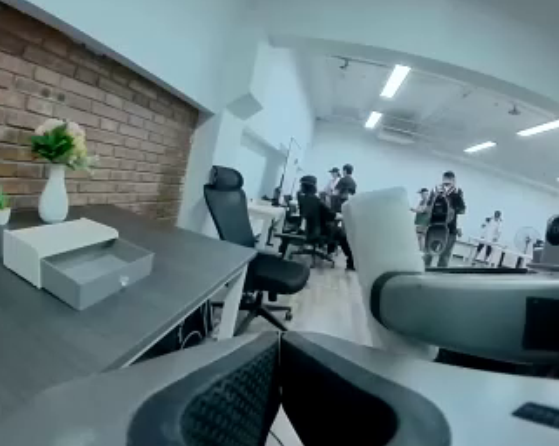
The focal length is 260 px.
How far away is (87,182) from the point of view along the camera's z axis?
3.260 feet

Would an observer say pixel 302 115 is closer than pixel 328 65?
No

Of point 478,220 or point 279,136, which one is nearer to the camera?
point 279,136

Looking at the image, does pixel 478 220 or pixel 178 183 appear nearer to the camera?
pixel 178 183

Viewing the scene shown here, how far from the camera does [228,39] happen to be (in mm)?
1566

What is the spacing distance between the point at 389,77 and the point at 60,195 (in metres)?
4.115

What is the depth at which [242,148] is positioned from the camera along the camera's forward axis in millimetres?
2544

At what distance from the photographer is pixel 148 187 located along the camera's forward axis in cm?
143.3

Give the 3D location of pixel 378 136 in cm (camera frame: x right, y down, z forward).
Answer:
(188.3, -160.9, 463.7)

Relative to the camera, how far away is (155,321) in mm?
441

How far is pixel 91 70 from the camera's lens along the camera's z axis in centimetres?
82.0

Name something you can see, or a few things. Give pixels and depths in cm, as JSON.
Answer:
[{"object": "box", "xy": [80, 262], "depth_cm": 51.4}, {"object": "vase", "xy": [53, 183], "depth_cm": 69.3}]

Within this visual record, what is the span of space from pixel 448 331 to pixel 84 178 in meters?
1.287

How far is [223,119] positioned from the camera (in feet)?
5.692

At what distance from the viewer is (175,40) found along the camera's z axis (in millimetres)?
1080

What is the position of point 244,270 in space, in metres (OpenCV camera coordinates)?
(-0.136, 0.189, 1.020)

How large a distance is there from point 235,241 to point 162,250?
0.919m

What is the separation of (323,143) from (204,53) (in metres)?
3.790
